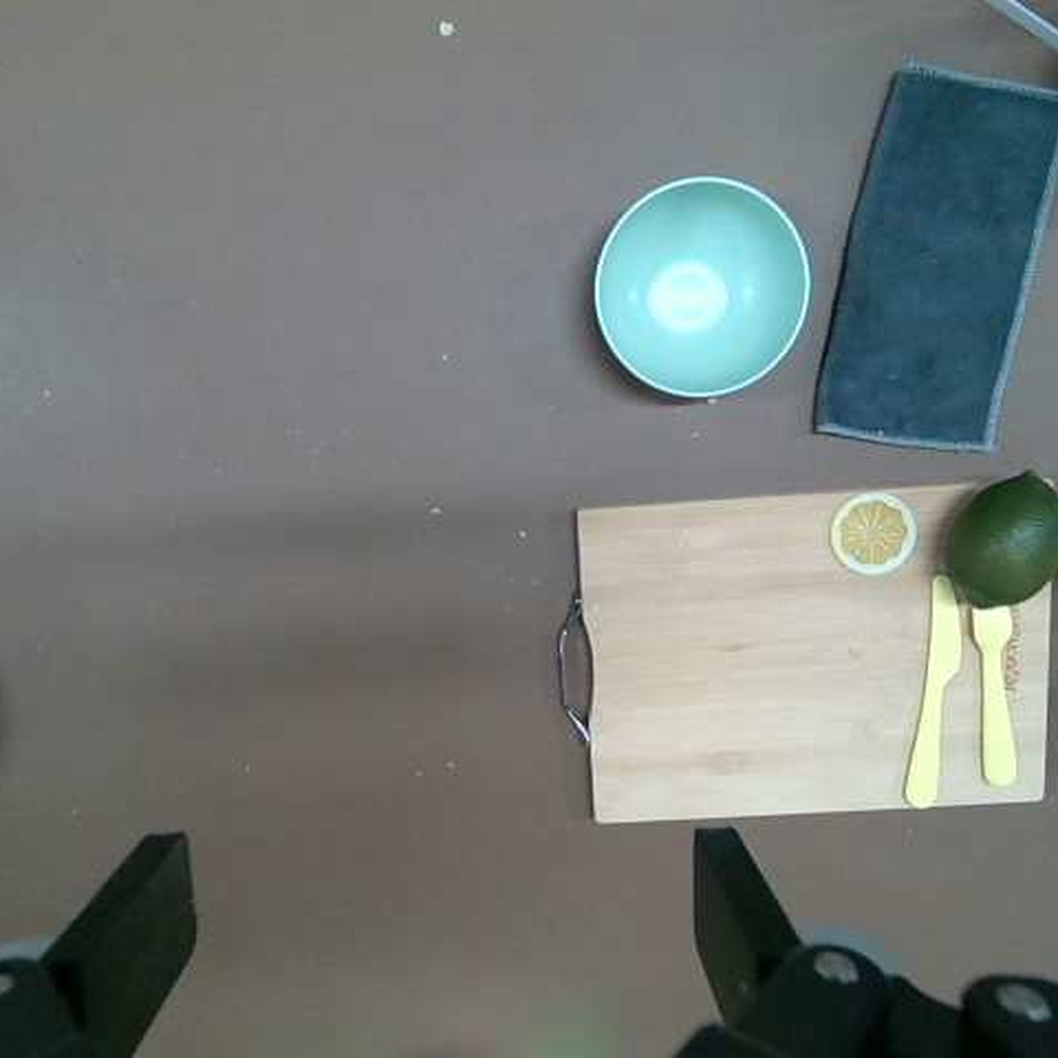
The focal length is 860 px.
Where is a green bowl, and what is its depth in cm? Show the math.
Location: (704, 265)
Opposite edges: (624, 364), (779, 210)
Apparent size = √((779 − 624)² + (364 − 210)²) = 218 px
Actual size ≈ 13.4 cm
Distance = focal length × actual size / apparent size = 860 × 13.4 / 218 = 52.9 cm
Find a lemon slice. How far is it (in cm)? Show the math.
Location: (876, 527)
Opposite edges: (832, 533), (915, 533)
Apparent size = 915 − 832 = 83 px
Actual size ≈ 5.8 cm
Distance = focal length × actual size / apparent size = 860 × 5.8 / 83 = 60.1 cm
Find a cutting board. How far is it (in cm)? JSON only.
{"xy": [757, 666], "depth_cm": 61.3}
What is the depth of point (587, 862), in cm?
65.1
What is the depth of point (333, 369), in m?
0.60
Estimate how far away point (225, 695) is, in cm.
64.3
